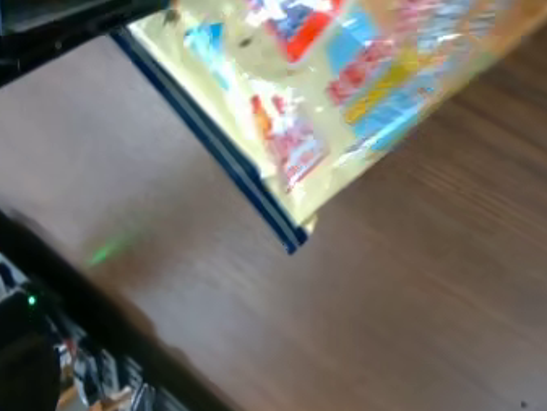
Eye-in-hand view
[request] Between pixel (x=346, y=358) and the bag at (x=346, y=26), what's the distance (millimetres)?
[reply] 190
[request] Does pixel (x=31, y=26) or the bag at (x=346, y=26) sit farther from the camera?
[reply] pixel (x=31, y=26)
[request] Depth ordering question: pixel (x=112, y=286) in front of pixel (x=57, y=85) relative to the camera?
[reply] no
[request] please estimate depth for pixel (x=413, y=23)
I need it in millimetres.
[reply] 139
